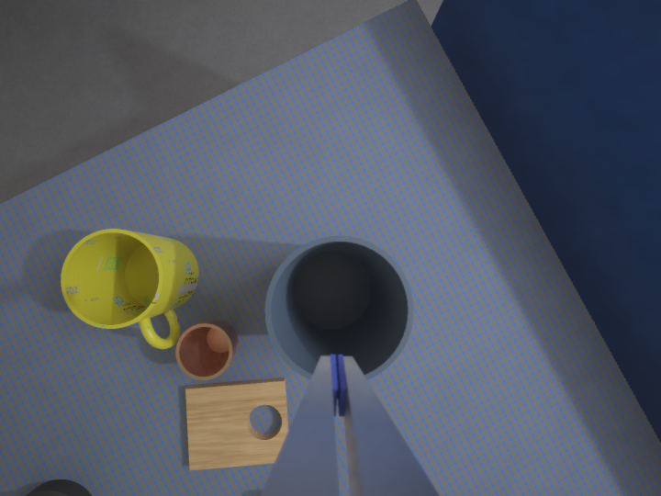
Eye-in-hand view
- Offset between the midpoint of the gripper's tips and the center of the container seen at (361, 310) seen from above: 0.9 cm
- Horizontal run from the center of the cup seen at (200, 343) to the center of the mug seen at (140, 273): 10.5 cm
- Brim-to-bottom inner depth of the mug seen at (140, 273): 8.4 cm
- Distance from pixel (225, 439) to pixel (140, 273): 21.6 cm
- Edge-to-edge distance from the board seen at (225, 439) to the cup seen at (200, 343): 3.0 cm
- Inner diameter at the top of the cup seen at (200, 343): 5.0 cm
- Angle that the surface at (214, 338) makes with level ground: 0°
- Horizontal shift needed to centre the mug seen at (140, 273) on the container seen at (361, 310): 20.5 cm
